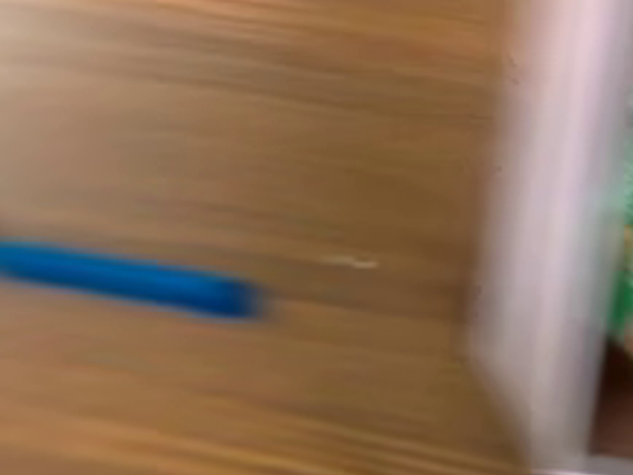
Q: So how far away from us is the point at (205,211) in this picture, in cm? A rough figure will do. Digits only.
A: 31
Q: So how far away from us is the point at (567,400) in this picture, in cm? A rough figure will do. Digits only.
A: 23
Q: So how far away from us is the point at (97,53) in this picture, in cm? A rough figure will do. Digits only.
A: 30
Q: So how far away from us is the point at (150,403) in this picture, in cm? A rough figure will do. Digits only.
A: 32
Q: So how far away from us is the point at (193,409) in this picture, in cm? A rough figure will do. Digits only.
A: 32
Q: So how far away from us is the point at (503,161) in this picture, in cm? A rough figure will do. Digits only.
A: 31
